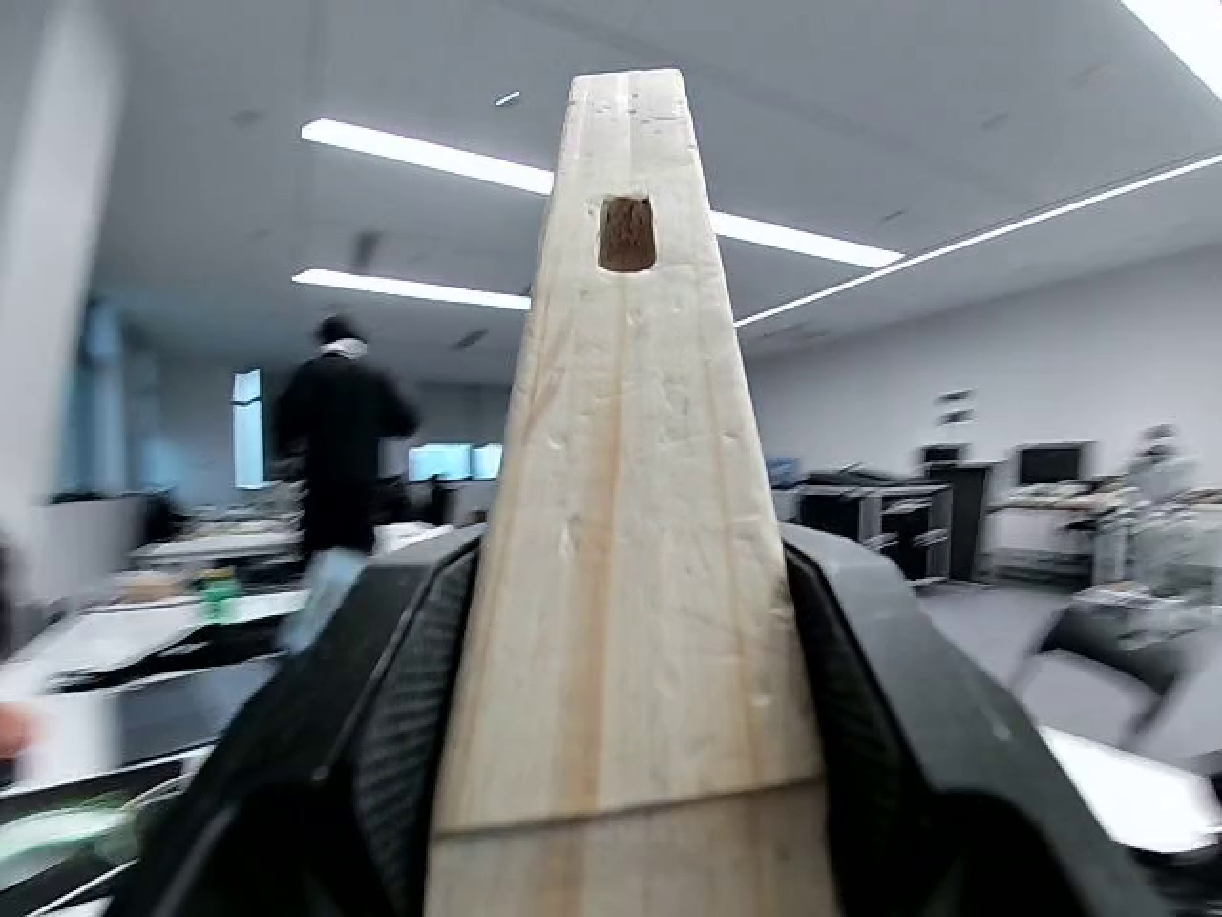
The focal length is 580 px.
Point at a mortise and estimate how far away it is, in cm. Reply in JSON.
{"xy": [625, 228], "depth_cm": 11.5}
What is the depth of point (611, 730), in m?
0.07
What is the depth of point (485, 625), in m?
0.07
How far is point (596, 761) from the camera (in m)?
0.07
